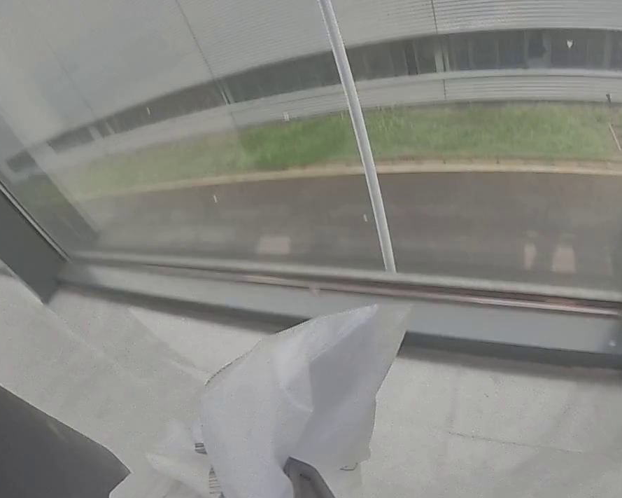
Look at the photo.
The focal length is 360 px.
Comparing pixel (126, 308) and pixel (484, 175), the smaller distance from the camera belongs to pixel (484, 175).
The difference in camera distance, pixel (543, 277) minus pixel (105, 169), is -6.3 inches.
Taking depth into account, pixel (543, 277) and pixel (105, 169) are 31.3 inches apart.
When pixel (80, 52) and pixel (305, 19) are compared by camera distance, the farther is pixel (80, 52).
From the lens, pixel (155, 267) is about 33.1 inches away.
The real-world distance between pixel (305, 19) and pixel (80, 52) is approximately 14.4 inches.
